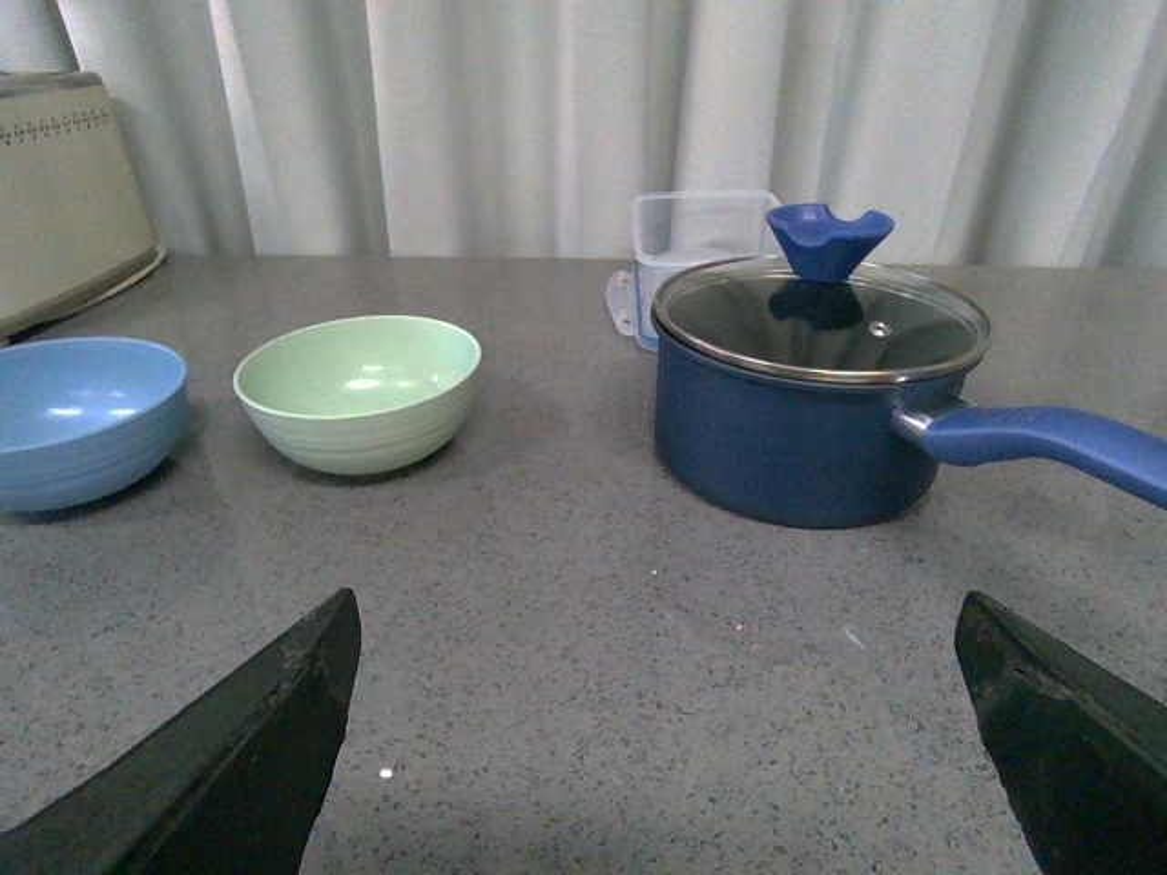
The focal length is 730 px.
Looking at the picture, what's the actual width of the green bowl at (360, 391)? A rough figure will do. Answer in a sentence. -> A grasp on the green bowl at (360, 391) requires a jaw opening of about 11 cm.
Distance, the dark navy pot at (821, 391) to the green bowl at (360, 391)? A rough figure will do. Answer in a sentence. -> The dark navy pot at (821, 391) and the green bowl at (360, 391) are 29 cm apart.
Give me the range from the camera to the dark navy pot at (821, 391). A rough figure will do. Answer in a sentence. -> In this image, the depth of the dark navy pot at (821, 391) is roughly 32 cm.
